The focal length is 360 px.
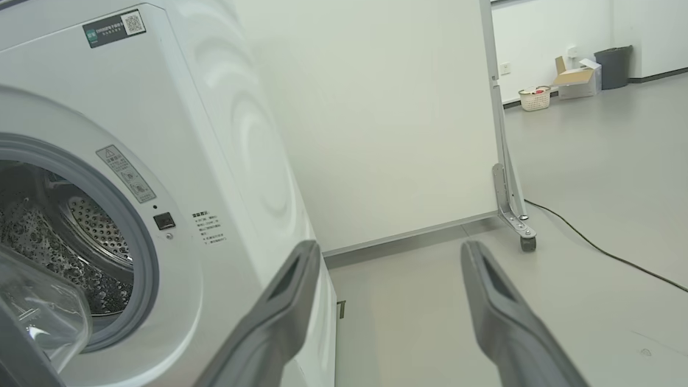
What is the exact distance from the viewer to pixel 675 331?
582mm

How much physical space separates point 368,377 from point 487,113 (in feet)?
2.523

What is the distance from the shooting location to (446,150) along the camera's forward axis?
106.1 cm

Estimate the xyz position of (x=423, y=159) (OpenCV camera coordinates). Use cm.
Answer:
(23.3, -9.8, 107.0)

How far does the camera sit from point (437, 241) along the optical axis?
1244 mm

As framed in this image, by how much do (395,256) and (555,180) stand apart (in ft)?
2.523

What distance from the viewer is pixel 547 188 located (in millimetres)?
1387

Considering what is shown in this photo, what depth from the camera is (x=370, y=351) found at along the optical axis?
0.809 meters

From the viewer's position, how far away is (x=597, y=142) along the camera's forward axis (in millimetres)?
1708

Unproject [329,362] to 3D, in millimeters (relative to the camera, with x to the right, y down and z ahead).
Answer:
(-34, 362, 739)

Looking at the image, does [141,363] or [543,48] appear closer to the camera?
[141,363]

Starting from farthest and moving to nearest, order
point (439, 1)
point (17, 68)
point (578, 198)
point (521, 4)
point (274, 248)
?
point (521, 4), point (578, 198), point (439, 1), point (274, 248), point (17, 68)

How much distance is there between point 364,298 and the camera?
3.425 feet

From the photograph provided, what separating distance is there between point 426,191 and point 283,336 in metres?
1.050

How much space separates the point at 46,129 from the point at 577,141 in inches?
81.91

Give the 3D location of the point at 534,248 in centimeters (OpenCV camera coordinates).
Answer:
(54.5, 15.3, 98.5)

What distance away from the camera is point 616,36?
116.03 inches

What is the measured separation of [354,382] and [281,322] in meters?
0.753

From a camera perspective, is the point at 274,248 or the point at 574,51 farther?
the point at 574,51

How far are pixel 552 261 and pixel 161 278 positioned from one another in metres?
0.914

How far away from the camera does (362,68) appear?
3.266ft

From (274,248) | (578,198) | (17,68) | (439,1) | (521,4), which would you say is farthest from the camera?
(521,4)

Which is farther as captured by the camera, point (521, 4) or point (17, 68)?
point (521, 4)
